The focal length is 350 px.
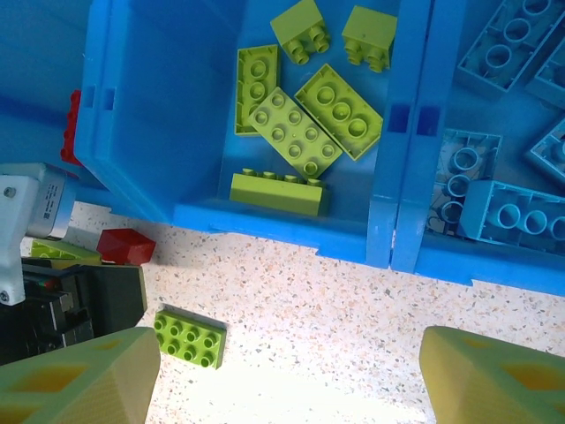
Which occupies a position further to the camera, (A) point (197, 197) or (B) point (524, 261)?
(A) point (197, 197)

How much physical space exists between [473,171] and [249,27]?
0.20 metres

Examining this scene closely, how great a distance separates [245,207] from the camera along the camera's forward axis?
230 millimetres

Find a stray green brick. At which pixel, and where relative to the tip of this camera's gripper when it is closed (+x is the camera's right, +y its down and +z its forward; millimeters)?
(189, 336), offset (-77, 63, 184)

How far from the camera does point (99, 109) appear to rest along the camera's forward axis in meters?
0.18

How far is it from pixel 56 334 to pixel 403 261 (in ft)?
0.60

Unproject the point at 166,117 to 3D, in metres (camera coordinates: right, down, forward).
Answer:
(-0.072, -0.060, 0.212)

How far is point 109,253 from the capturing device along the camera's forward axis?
28.7 centimetres

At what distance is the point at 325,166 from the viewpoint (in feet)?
0.78

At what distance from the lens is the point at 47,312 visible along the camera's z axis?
0.585ft

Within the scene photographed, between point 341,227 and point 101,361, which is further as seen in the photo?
point 341,227

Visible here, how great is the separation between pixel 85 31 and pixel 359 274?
326 millimetres

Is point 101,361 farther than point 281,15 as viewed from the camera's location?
No

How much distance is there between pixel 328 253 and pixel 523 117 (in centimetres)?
14.4

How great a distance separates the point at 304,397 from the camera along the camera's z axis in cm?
25.9

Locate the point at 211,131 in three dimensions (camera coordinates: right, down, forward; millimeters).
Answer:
(-54, -63, 258)

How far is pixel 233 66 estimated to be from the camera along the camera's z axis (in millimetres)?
272

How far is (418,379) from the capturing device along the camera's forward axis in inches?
9.17
